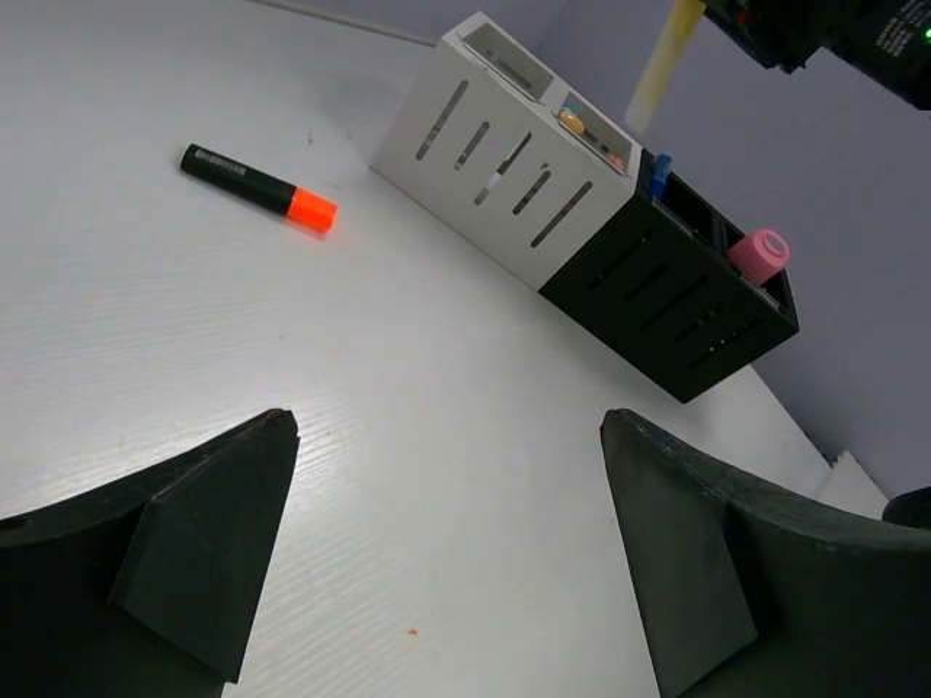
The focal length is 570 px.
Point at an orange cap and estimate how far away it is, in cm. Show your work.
Location: (309, 210)
Opposite edges: (291, 202), (333, 219)
Size in the image = sqrt((333 - 291)^2 + (219 - 202)^2) = 45 px
Real size: about 3.0 cm
Distance = focal length * real size / size in the image = 570 * 3.0 / 45 = 38.0 cm
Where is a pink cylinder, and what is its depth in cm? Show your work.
Location: (761, 255)
Opposite edges: (746, 236), (775, 274)
Size in the image = sqrt((775 - 746)^2 + (274 - 236)^2) = 48 px
Real size: about 4.1 cm
Distance = focal length * real size / size in the image = 570 * 4.1 / 48 = 48.7 cm
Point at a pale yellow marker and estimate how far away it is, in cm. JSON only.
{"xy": [658, 66], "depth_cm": 42.1}
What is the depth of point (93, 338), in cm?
28.2
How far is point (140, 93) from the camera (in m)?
0.393
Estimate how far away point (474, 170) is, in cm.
47.1
